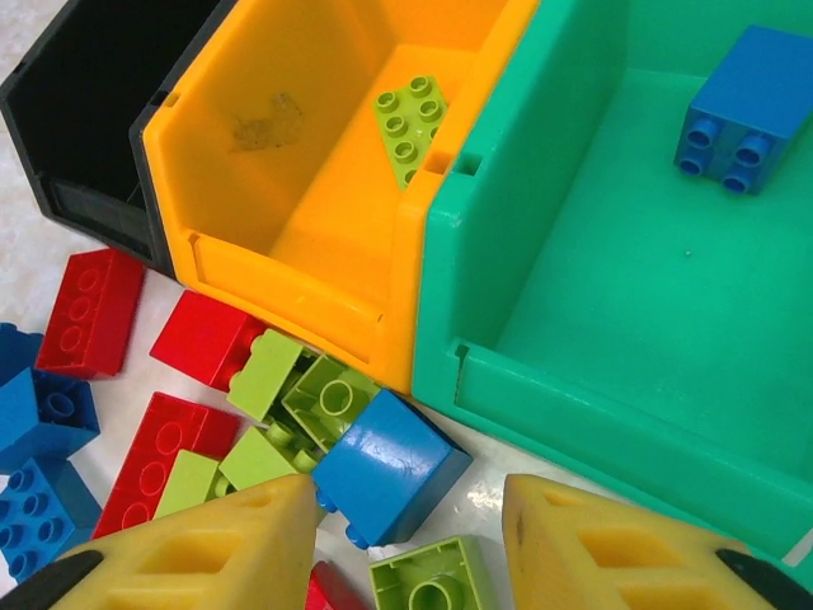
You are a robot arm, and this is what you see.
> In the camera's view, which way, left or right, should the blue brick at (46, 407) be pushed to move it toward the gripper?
right
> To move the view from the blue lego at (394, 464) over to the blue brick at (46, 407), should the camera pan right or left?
left
